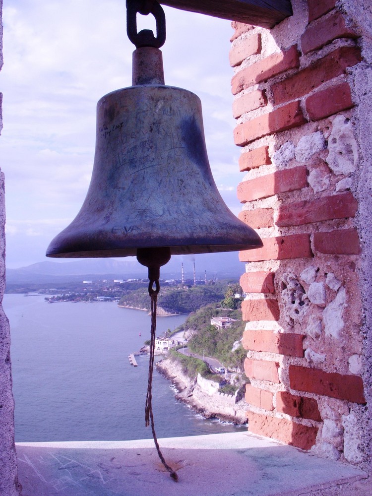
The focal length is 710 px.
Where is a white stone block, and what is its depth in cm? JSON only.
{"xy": [342, 147], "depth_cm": 149.7}
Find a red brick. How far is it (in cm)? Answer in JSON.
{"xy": [316, 74], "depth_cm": 155.4}
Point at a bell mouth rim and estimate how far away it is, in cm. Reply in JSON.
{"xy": [172, 248], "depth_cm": 157.0}
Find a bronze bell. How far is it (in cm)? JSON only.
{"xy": [151, 177], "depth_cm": 133.4}
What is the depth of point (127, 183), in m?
1.34
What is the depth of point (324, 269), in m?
1.53
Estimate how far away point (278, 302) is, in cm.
166.2
